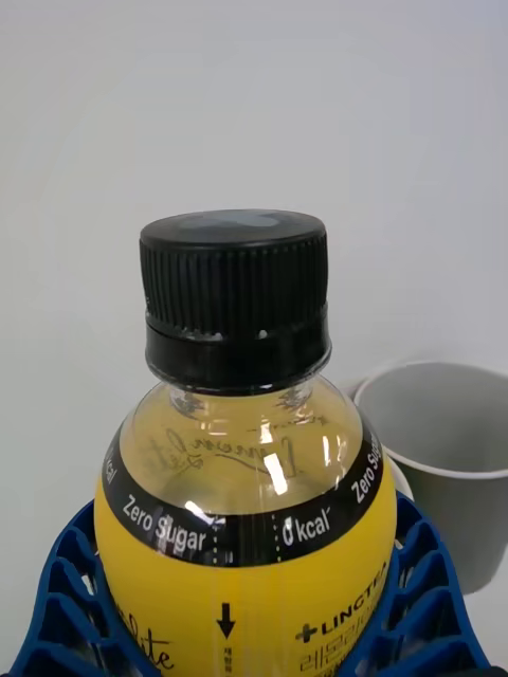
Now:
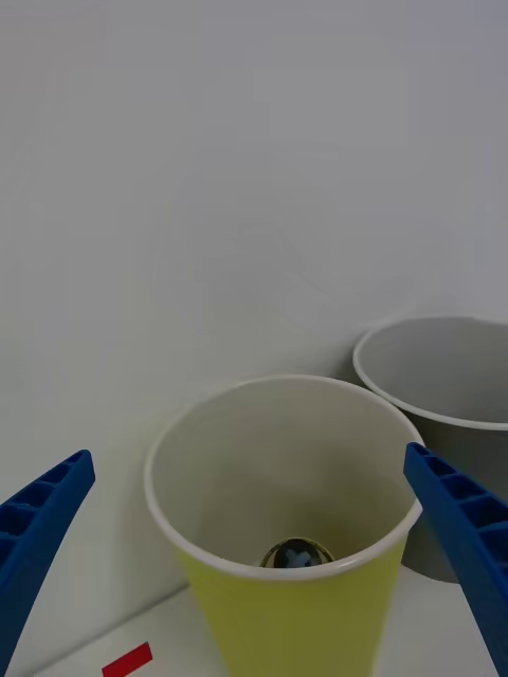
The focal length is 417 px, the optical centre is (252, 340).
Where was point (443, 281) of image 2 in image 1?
[430, 331]
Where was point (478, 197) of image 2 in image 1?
[458, 257]
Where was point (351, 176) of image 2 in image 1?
[343, 257]
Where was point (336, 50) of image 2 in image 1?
[325, 159]
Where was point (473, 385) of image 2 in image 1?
[459, 422]
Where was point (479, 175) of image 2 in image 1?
[458, 239]
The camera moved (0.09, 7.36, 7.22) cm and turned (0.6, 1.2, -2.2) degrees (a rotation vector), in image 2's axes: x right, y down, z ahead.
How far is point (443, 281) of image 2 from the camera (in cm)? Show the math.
Same point in image 1: (430, 331)
Lens distortion: small
Without the rotation = (430, 331) rotated by (-0.6, -1.2, 2.2) degrees = (420, 342)
Disparity in y = 342 − 281 = 61 px
Pixels from centre = 342 − 340 = 2 px
Depth = (focal length × move down − pixels from centre × move ahead) ÷ disparity = (417 × 7.36 − 2 × 7.22) ÷ 61 = (3069.12 − 14.44) ÷ 61 = 3054.68 ÷ 61 = 50.1 cm
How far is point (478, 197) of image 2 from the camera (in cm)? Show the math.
Same point in image 1: (458, 257)
Lens distortion: small
Without the rotation = (458, 257) rotated by (-0.6, -1.2, 2.2) degrees = (450, 270)
Disparity in y = 270 − 197 = 73 px
Pixels from centre = 270 − 340 = -70 px
Depth = (focal length × move down − pixels from centre × move ahead) ÷ disparity = (417 × 7.36 − (-70) × 7.22) ÷ 73 = (3069.12 − (-505.4)) ÷ 73 = 3574.52 ÷ 73 = 49.0 cm
